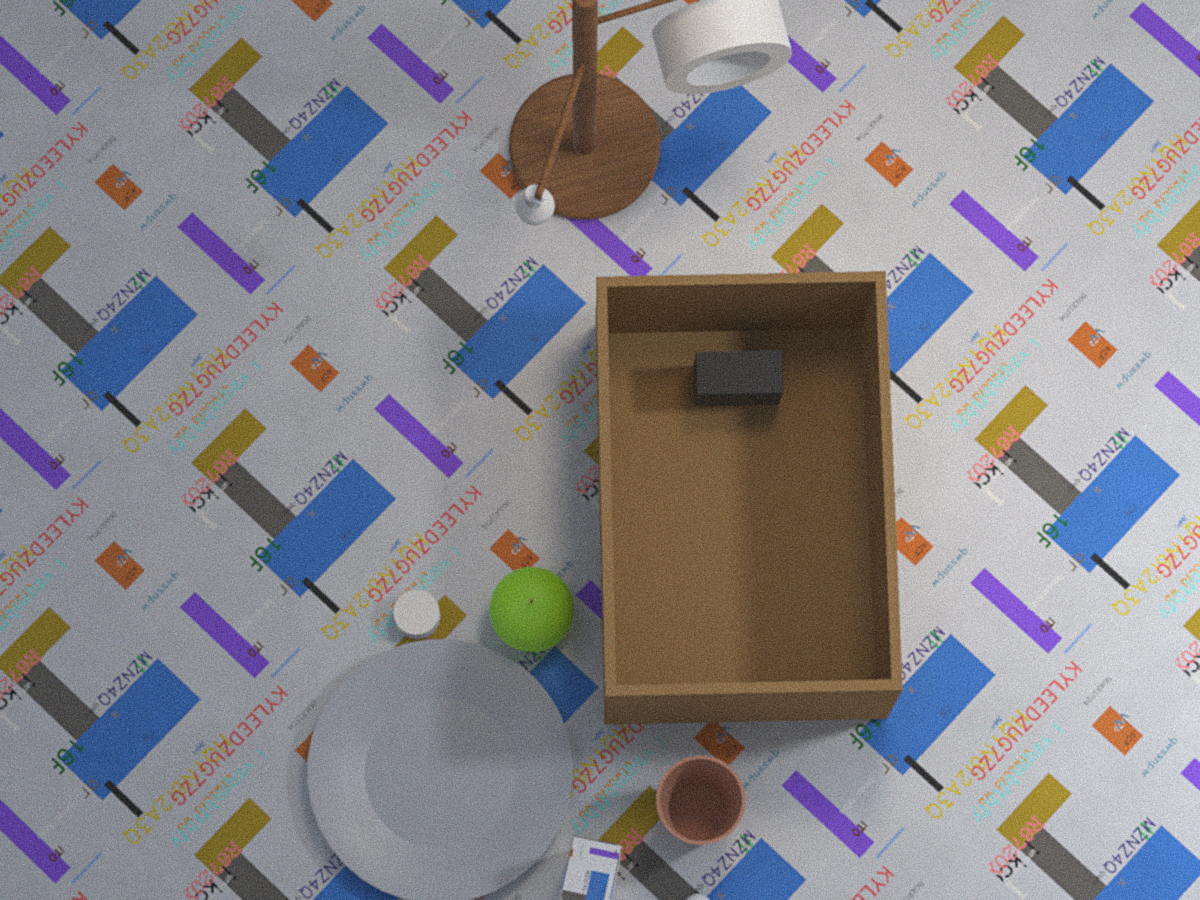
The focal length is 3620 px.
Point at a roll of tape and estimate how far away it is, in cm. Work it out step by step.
Location: (720, 44)
Endpoints: (658, 59), (784, 26)
Size in pixels = √((784 - 658)² + (59 - 26)²) = 130 px
True size ≈ 11.3 cm
Depth = focal length · true size / size in pixels = 3620 · 11.3 / 130 = 314.7 cm
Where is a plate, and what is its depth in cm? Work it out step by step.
Location: (439, 771)
Endpoints: (307, 770), (571, 770)
Size in pixels = 571 - 307 = 264 px
True size ≈ 24.1 cm
Depth = focal length · true size / size in pixels = 3620 · 24.1 / 264 = 330.5 cm
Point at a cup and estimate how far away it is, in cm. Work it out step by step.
Location: (700, 800)
Endpoints: (656, 800), (744, 800)
Size in pixels = 744 - 656 = 88 px
True size ≈ 7.9 cm
Depth = focal length · true size / size in pixels = 3620 · 7.9 / 88 = 325.0 cm
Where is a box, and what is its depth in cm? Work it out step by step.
Location: (738, 378)
Endpoints: (693, 379), (782, 377)
Size in pixels = √((782 - 693)² + (379 - 377)²) = 89 px
True size ≈ 8.2 cm
Depth = focal length · true size / size in pixels = 3620 · 8.2 / 89 = 333.5 cm
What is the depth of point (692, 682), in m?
3.330
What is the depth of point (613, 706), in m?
3.218
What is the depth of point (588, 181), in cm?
342.5
